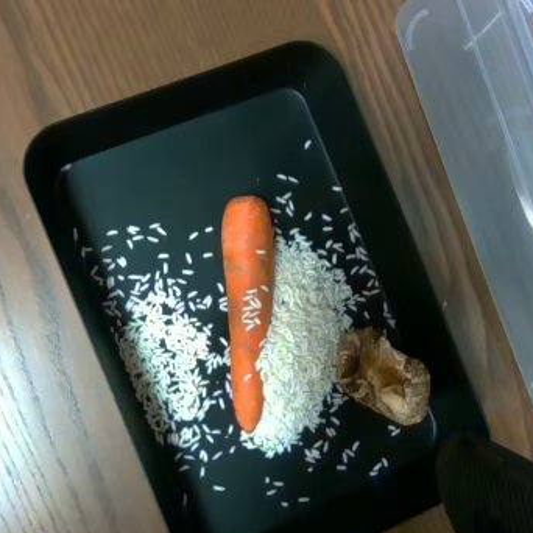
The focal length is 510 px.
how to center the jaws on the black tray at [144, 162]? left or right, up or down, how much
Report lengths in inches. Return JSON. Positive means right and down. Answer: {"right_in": -1.4, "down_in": -0.1}
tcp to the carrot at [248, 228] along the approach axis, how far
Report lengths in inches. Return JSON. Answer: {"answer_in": 7.9}
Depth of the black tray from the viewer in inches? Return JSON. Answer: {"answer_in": 12.0}
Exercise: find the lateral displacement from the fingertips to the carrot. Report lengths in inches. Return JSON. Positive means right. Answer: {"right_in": 1.0}
